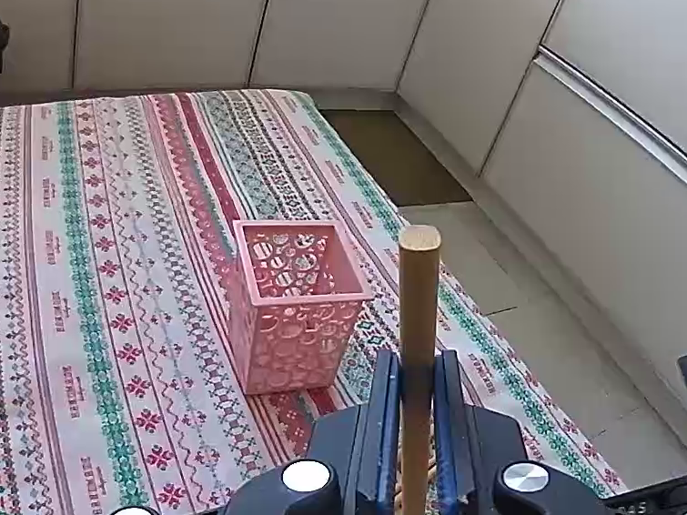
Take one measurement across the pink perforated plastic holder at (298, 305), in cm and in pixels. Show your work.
Actual span ~ 11.9 cm
Edge pixels: (299, 220), (299, 390)
Span in pixels = 390 - 220 = 170 px
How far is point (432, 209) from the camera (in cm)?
120.1
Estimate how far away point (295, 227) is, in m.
0.375
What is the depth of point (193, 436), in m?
0.326
